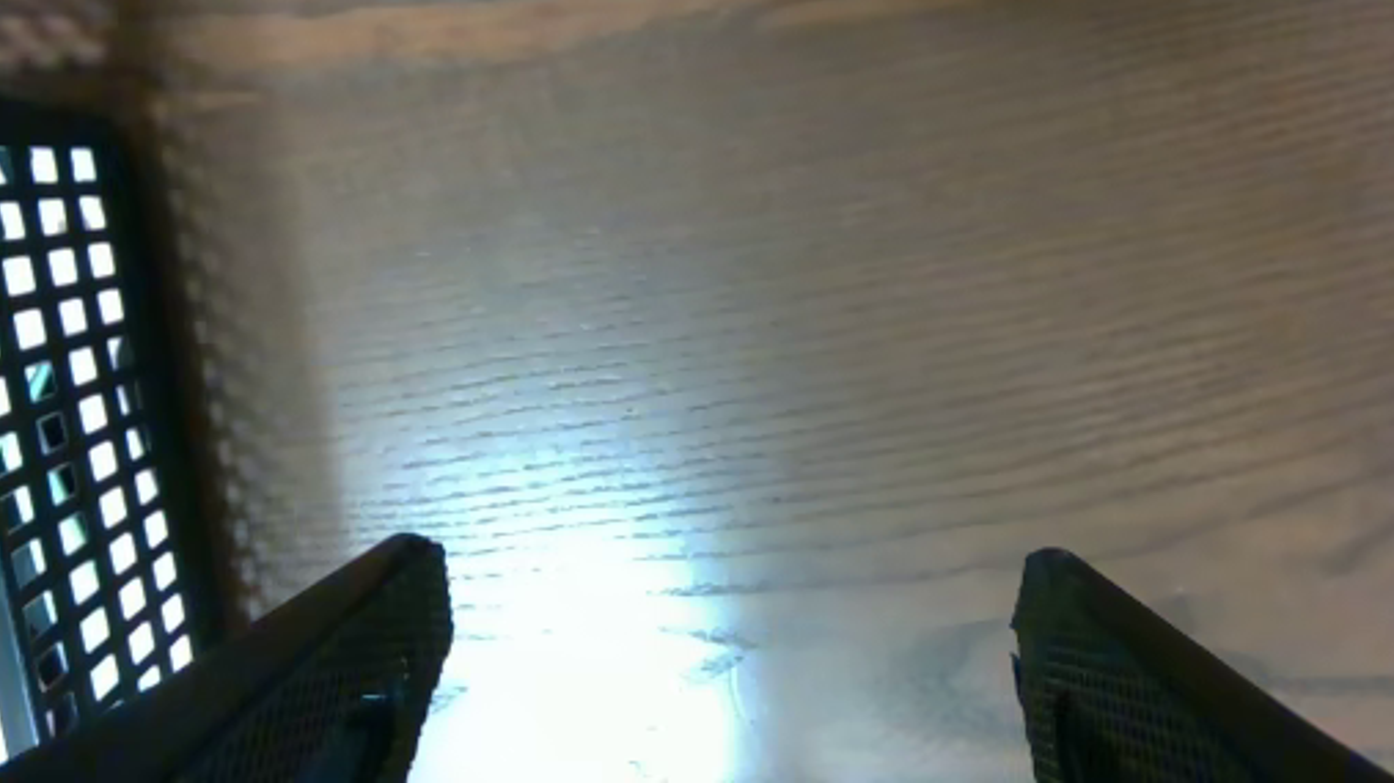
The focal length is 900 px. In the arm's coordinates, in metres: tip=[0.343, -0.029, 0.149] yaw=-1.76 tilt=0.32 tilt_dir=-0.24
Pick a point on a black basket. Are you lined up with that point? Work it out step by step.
Black basket: at (4, 265)
Where the gripper would land: (720, 345)
Offset right in the picture ≈ -0.157 m
Offset up in the picture ≈ 0.028 m
Picture right, in the arm's axes = (cos(yaw), sin(yaw)) = (cos(-1.76), sin(-1.76)) = (-0.188, -0.982)
Picture up, in the arm's axes = (-sin(yaw), cos(yaw)) = (0.982, -0.188)
Move = offset right × picture right + offset up × picture up = -0.157 × (-0.188, -0.982) + 0.028 × (0.982, -0.188) = (0.057, 0.149) m
Target = tip + move = (0.343, -0.029) + (0.057, 0.149) = (0.400, 0.120) m
Length of the move = √(0.057² + 0.149²) = 0.160 m
Lined up (within 0.02 m)? 0.160 ≥ 0.02, so no
